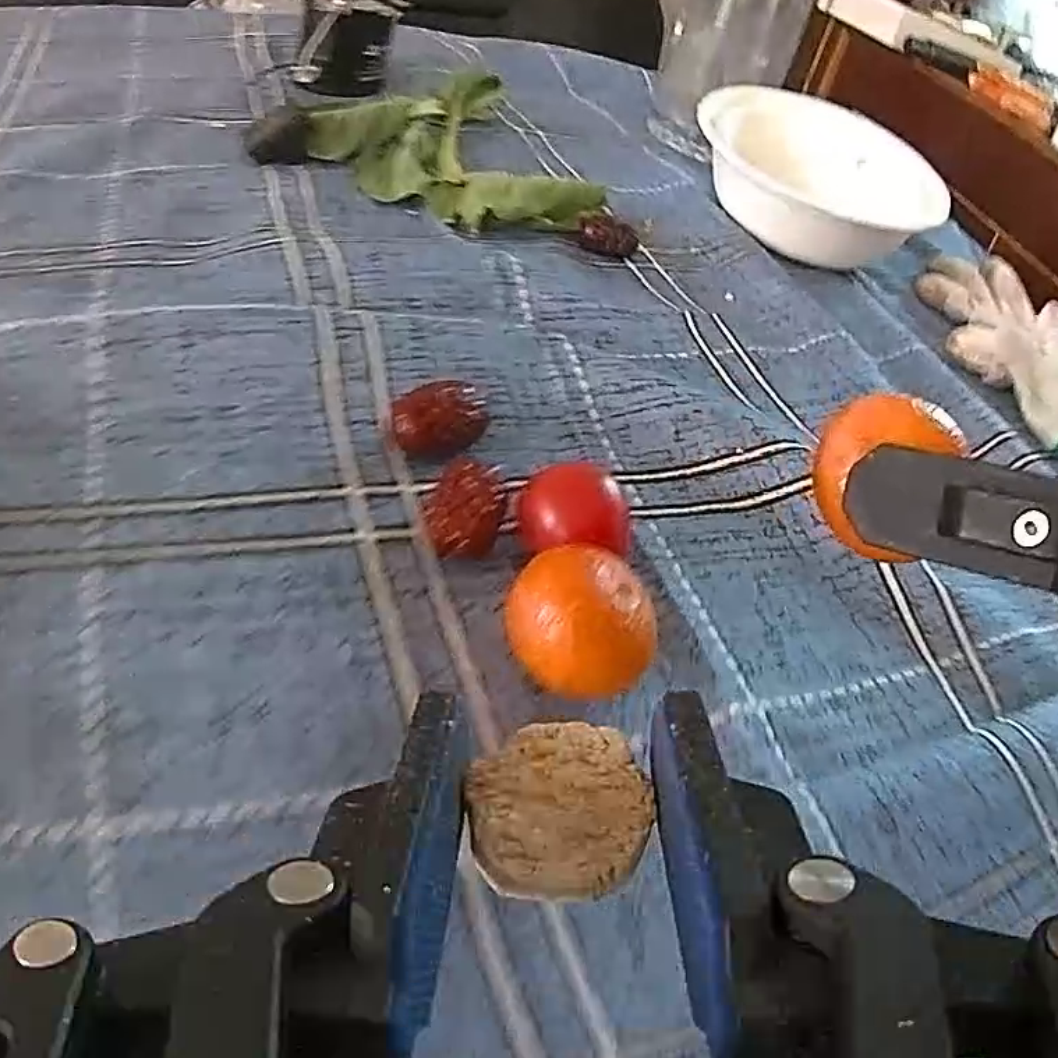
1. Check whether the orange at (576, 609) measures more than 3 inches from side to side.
Nope
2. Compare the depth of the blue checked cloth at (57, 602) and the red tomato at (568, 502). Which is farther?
The red tomato
